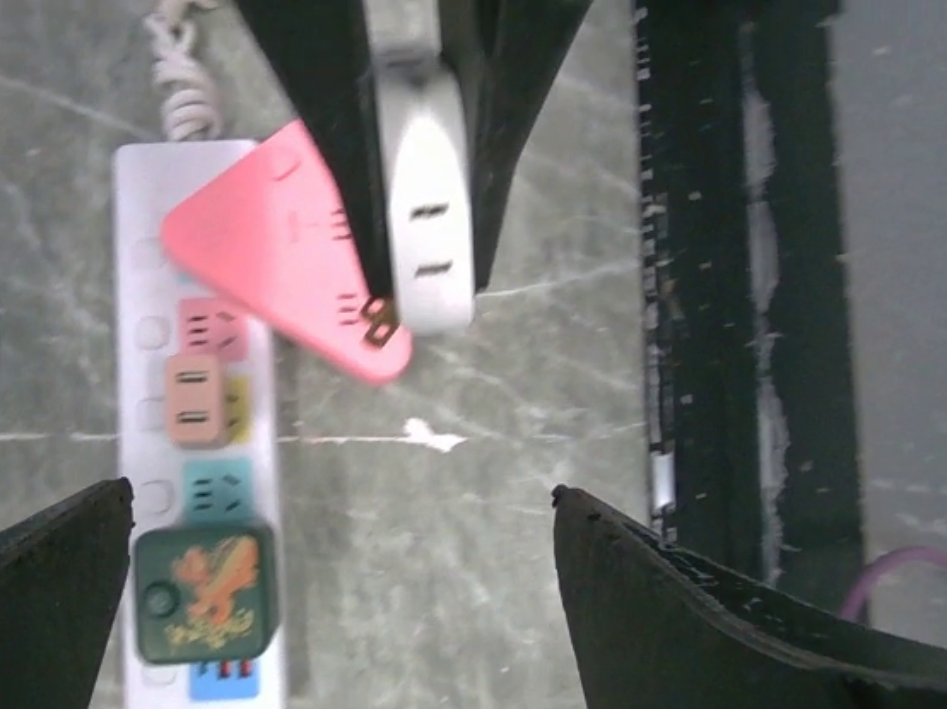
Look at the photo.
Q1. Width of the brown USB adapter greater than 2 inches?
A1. No.

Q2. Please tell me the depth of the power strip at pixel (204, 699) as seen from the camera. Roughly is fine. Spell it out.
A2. Fourteen inches.

